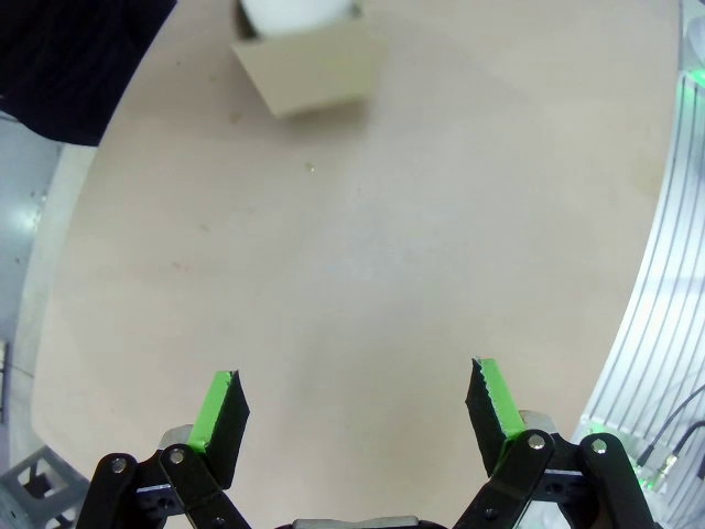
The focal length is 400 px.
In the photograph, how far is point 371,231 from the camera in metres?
0.363

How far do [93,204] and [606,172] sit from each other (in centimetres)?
56.3

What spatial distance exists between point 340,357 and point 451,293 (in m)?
0.117

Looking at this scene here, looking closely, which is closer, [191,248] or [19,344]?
[191,248]

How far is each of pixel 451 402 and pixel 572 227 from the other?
20.5cm

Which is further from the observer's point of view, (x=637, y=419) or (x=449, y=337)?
(x=637, y=419)

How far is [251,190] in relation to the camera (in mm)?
374

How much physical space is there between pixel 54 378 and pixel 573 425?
23.86 inches

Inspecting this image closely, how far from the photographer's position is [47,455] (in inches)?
51.16

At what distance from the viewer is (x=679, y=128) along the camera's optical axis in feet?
1.493

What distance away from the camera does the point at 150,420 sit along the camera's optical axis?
1.249ft

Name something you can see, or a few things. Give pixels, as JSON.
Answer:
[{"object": "carrier", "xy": [315, 71]}]

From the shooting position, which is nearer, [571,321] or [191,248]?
[571,321]

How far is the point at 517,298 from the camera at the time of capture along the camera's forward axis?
0.350m

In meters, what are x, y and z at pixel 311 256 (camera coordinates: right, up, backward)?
(-0.038, 0.013, -0.368)

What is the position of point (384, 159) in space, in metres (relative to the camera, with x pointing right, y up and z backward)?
(0.031, 0.104, -0.363)

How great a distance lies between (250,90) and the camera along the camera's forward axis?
1.233 feet

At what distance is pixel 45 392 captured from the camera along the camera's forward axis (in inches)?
15.64
